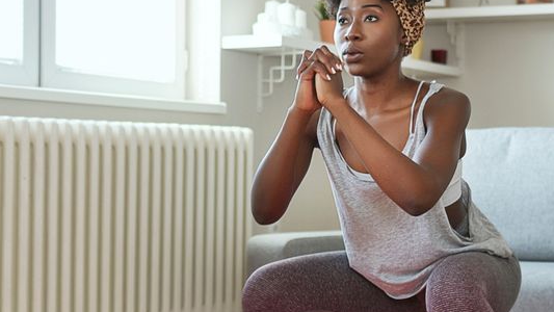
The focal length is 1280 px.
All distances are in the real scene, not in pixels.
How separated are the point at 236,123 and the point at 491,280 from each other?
2.19m

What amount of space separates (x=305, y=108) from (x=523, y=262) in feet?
4.63

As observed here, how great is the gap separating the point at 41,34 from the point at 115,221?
1.99 feet

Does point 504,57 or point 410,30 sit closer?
point 410,30

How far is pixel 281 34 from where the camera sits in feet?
14.0

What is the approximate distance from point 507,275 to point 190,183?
172 cm

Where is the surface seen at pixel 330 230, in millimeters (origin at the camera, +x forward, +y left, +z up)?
(4928, -204, -286)

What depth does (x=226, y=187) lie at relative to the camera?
4.19 m

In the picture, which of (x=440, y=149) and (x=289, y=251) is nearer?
(x=440, y=149)

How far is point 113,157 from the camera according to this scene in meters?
3.80

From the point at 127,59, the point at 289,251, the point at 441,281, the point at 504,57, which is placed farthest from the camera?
the point at 504,57

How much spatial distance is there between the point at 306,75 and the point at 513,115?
122 inches

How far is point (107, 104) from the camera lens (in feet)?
13.0

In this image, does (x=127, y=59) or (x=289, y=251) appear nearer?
(x=289, y=251)

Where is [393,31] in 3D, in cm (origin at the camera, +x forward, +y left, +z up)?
(248, -23, 24)

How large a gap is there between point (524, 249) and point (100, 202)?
1.24 m

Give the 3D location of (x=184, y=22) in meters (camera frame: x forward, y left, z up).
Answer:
(4.44, 0.31, 0.46)

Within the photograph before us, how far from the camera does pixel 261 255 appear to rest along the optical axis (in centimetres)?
361

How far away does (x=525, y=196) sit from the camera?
3735mm

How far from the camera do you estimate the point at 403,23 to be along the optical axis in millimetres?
2503

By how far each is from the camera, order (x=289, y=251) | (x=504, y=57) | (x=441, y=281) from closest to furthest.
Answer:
(x=441, y=281)
(x=289, y=251)
(x=504, y=57)

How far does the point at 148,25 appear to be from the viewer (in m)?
4.34

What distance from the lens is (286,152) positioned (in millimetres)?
2539
